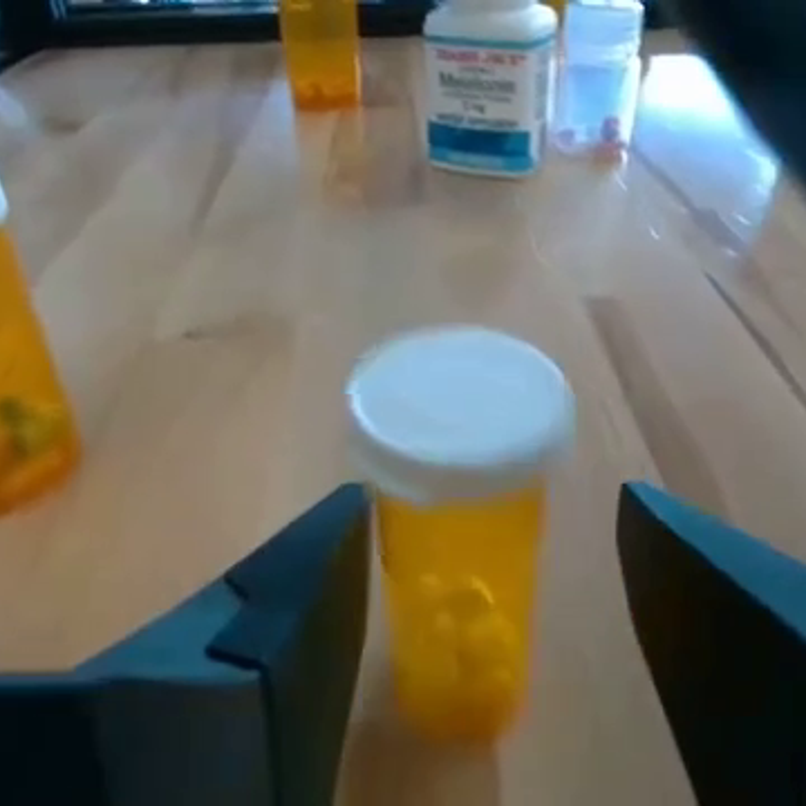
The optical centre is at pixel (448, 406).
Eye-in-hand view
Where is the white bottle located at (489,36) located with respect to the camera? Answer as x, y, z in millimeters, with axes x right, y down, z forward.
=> [14, -139, 273]
